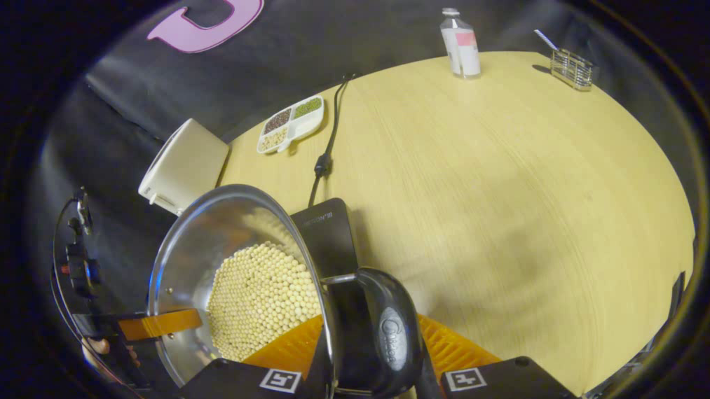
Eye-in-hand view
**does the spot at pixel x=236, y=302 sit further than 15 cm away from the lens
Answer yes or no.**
yes

